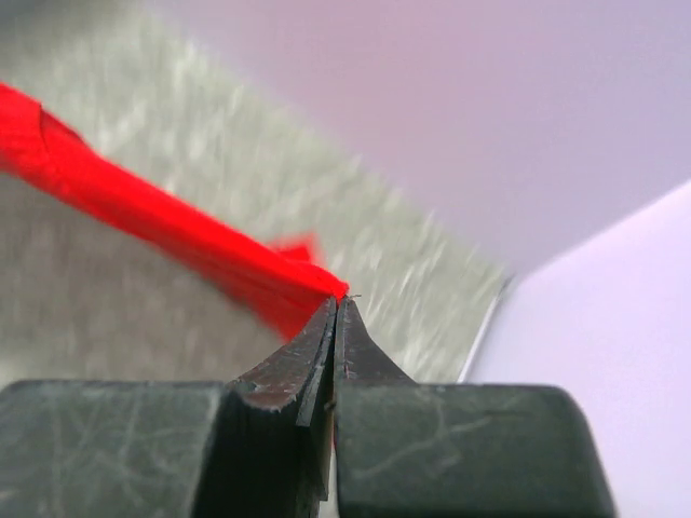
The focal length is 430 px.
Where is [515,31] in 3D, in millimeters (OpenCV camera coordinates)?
(189, -263, 492)

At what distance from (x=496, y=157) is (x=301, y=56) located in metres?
0.340

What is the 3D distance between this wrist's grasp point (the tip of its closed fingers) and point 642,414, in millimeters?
352

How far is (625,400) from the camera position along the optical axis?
0.388 m

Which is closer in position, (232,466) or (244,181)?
(232,466)

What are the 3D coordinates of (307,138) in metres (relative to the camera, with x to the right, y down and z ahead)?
(-0.084, -0.212, 0.763)

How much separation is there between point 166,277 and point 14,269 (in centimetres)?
17.4

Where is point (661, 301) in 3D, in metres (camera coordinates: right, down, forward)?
(0.311, 0.045, 0.425)

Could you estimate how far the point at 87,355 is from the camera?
1.643ft

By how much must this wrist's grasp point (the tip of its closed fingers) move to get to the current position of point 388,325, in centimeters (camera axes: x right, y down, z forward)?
(5.8, 8.7, 50.3)

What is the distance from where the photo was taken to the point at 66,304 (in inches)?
20.34

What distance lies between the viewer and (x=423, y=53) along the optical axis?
1.852 ft

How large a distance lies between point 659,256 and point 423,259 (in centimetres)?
34.1

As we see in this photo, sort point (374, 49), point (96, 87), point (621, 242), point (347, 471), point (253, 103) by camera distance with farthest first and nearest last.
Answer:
1. point (253, 103)
2. point (96, 87)
3. point (374, 49)
4. point (621, 242)
5. point (347, 471)

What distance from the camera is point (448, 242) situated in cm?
76.6

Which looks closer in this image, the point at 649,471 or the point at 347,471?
the point at 347,471

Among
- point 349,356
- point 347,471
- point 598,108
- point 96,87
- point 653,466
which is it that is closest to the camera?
point 347,471

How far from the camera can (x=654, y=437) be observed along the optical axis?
1.110ft

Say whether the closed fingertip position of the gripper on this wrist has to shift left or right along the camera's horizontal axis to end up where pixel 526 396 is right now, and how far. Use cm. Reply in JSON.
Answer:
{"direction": "right", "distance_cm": 1.9}

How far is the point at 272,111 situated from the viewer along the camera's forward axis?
0.763 meters

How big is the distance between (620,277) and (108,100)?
775mm

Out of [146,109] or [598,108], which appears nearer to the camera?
[598,108]

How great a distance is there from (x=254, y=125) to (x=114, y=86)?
0.737 feet

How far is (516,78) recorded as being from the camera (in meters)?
0.528

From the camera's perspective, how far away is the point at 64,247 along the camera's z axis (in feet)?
1.786

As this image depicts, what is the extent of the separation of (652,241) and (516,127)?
0.219 metres

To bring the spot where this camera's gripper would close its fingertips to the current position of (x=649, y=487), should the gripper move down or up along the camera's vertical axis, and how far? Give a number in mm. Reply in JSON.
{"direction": "down", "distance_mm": 156}
